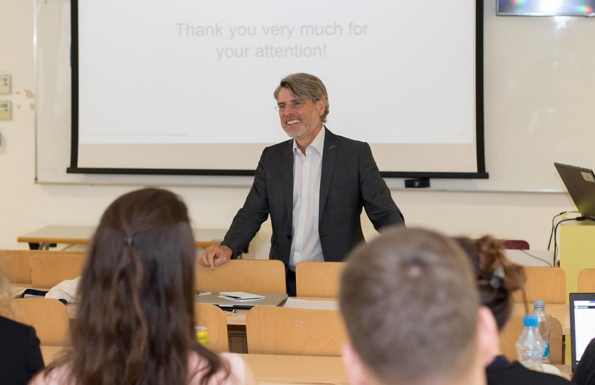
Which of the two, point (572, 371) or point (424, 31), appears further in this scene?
point (424, 31)

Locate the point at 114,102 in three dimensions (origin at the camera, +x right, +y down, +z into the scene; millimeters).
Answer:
(-1332, -652, 6097)

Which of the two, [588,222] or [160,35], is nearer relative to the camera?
[588,222]

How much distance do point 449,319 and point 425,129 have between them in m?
4.89

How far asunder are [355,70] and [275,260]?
2.40 metres

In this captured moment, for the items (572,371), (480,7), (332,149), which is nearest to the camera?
(572,371)

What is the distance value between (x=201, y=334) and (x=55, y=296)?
39.6 inches

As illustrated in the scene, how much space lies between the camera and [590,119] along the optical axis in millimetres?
5637

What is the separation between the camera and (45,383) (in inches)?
69.3

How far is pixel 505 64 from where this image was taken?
5.68 metres

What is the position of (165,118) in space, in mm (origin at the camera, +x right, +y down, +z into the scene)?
(-959, -535, 6055)

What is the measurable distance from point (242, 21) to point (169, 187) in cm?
131

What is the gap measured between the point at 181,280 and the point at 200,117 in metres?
4.40

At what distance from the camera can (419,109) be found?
573cm

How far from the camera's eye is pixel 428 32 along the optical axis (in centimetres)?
568

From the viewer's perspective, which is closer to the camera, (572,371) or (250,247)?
(572,371)

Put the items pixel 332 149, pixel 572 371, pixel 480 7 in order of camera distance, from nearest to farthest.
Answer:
pixel 572 371 < pixel 332 149 < pixel 480 7

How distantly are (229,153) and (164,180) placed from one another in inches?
21.8

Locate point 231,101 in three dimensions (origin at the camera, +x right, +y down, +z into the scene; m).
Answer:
(-0.47, -0.65, 5.95)

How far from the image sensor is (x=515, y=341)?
2806 mm

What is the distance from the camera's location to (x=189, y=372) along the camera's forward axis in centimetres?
172

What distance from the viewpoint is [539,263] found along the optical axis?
4163 millimetres

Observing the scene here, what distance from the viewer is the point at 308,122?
412 centimetres
